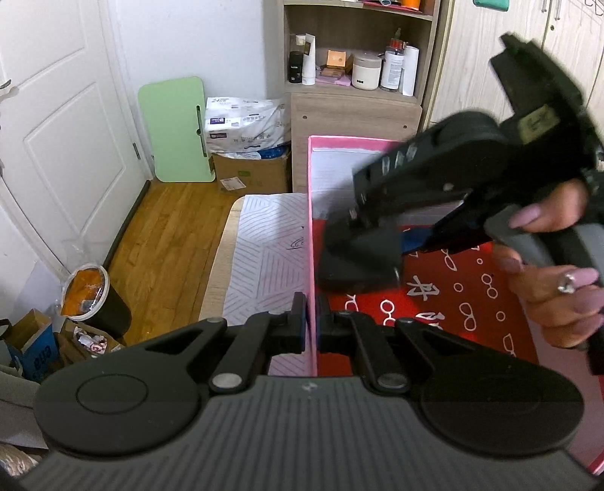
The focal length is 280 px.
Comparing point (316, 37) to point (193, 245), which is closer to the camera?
point (316, 37)

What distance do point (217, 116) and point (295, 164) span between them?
369 mm

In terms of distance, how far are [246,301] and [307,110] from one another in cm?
80.7

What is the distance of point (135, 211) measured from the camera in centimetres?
127.0

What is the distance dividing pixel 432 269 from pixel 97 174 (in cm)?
129.1

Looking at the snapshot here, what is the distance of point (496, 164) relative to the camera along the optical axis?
0.385ft

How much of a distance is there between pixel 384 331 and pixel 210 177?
143.4 centimetres

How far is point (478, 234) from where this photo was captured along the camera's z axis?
173 mm

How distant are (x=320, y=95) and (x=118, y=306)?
1000 millimetres

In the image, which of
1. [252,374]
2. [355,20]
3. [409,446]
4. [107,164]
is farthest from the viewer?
[107,164]

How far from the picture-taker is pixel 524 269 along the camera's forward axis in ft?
0.408

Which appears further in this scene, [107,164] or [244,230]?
[107,164]

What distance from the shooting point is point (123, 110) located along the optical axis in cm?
108.2

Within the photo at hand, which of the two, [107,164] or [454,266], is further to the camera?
[107,164]

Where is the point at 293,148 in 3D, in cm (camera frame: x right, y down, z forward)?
(-5.0, -30.8, 101.3)

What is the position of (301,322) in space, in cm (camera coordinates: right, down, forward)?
(-0.2, 3.4, 10.4)

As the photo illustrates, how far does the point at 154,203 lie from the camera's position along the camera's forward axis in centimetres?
131.9

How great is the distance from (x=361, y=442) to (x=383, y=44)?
121.2 cm

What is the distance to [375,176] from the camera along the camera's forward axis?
0.155 metres

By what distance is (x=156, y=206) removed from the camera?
1303 mm

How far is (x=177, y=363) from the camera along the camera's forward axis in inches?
2.48

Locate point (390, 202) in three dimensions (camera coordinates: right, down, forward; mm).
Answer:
(50, -18, 164)

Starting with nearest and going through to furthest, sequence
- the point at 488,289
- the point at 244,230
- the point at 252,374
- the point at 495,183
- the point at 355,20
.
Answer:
the point at 252,374, the point at 495,183, the point at 488,289, the point at 244,230, the point at 355,20
